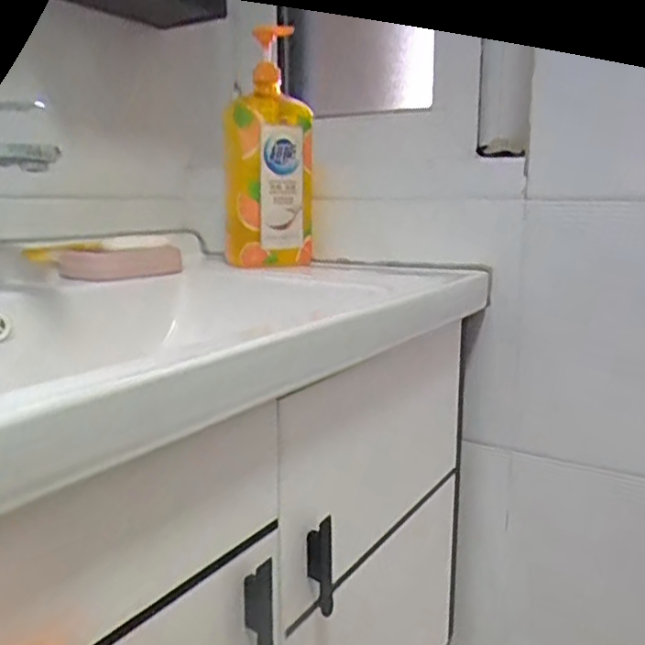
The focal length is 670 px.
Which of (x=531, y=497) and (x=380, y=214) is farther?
(x=380, y=214)

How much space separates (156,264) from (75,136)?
474 mm

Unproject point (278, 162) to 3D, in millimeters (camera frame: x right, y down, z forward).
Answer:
(-57, -203, 846)

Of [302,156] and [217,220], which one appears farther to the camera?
[217,220]

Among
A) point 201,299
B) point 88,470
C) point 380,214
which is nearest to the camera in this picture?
point 88,470

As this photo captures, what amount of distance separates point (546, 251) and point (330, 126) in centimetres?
44.7

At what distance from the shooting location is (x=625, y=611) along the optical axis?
883 millimetres

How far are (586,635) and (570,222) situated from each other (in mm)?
548

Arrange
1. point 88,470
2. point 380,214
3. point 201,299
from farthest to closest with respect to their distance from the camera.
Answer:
1. point 380,214
2. point 201,299
3. point 88,470

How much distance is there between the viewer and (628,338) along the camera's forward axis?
1106 millimetres

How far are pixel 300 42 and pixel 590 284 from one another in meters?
0.65

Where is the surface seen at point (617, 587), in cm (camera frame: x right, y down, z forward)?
(38.7, 34.7, 87.1)

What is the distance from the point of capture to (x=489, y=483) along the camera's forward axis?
2.828 ft

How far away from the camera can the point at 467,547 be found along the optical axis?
2.951ft

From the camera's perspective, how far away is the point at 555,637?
90.0 centimetres

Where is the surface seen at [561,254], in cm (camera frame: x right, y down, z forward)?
(33.6, -9.6, 93.6)

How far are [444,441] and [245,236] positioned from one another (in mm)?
360

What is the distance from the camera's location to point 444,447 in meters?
0.81

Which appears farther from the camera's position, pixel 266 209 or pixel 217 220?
pixel 217 220

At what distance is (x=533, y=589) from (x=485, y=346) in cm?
33.2

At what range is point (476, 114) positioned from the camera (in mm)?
929

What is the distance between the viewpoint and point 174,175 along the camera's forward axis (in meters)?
1.06

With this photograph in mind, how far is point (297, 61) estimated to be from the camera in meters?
1.21
